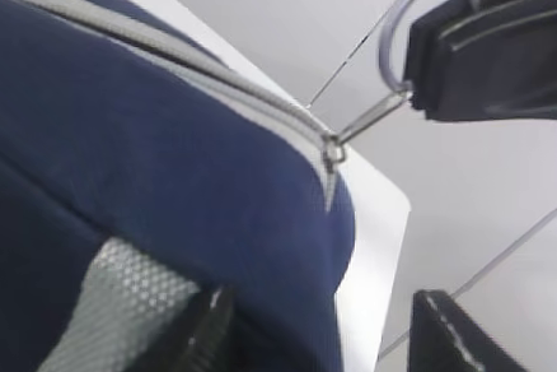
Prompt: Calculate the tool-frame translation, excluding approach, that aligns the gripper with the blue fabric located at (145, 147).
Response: 3.6 cm left and 3.2 cm up

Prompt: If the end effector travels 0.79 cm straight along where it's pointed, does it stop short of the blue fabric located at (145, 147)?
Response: yes

